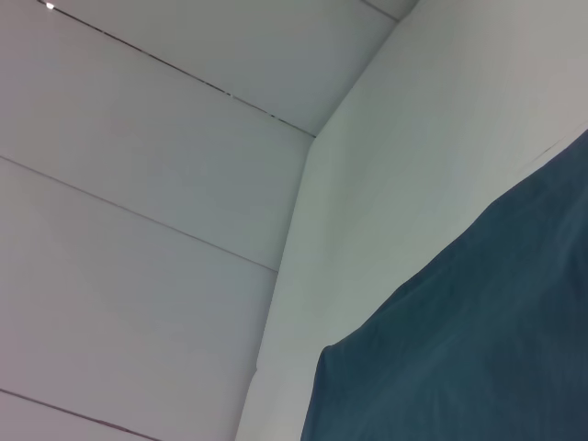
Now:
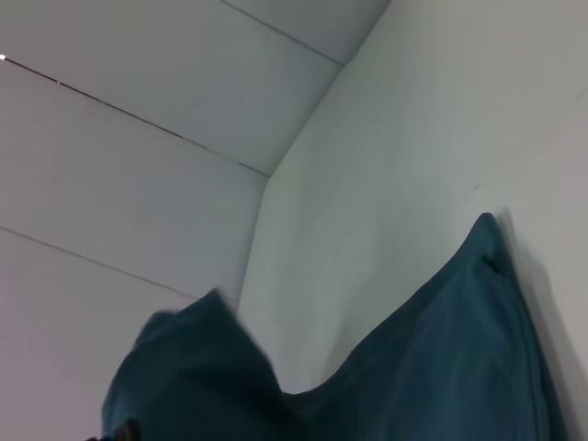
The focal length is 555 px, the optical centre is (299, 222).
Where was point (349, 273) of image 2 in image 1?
[399, 238]
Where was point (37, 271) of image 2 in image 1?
[85, 222]
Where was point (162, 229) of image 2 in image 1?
[205, 186]
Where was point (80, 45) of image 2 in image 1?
out of view
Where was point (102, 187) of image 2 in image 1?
[148, 142]
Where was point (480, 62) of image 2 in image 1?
[557, 19]
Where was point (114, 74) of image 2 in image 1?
[162, 26]
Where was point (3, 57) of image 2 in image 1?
[51, 6]
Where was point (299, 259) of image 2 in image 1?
[345, 222]
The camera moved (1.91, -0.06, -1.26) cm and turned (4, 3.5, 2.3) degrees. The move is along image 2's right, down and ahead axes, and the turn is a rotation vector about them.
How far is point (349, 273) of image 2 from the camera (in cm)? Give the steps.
Same point in image 1: (399, 238)
Lens distortion: small
With the camera's turn undone = (399, 238) rotated by (-4, -3.5, -2.3) degrees = (366, 273)
Shift in x = 366 - 349 = 17 px
Pixels from centre = 366 - 299 = 67 px
Depth = (focal length * move right - pixels from centre * move ahead) / shift = (555 * 1.91 - 67 * (-1.26)) / 17 = (1060.05 - (-84.42)) / 17 = 1144.47 / 17 = 67.3 cm
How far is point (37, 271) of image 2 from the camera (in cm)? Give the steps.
Same point in image 1: (85, 222)
Lens distortion: small
With the camera's turn undone = (85, 222) rotated by (-4, -3.5, -2.3) degrees = (45, 271)
Shift in x = 45 - 37 = 8 px, too small to triangulate
Estimated depth ≈ 101.5 cm
